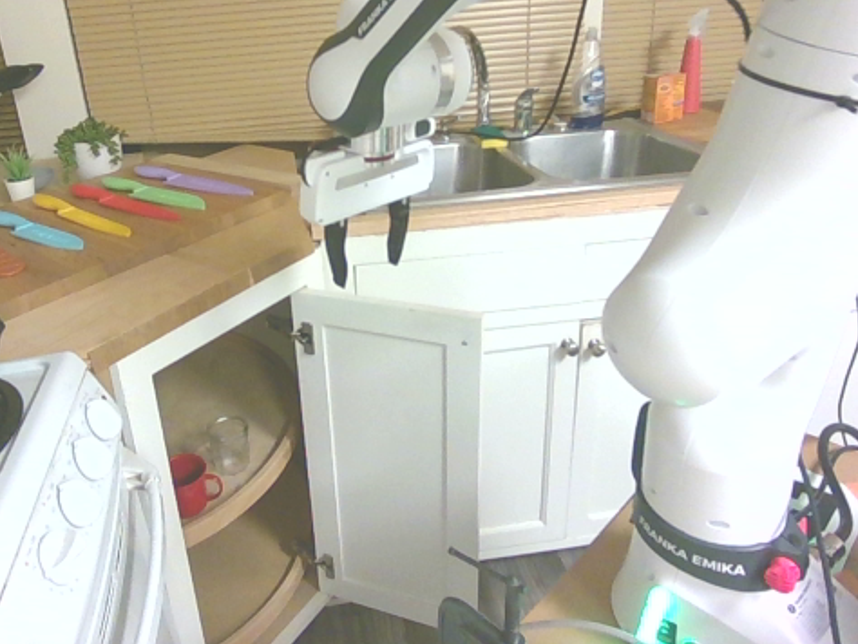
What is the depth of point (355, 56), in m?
0.668
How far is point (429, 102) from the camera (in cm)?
73.1
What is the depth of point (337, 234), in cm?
87.7
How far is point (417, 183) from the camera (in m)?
0.928
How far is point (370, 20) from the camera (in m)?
0.646
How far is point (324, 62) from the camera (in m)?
0.698
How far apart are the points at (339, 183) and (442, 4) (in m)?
0.295
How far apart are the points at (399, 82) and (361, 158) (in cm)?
16.7
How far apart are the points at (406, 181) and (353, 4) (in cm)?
23.7
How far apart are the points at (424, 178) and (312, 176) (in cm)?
18.0
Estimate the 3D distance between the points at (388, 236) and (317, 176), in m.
0.180
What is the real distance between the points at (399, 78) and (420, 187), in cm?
26.0
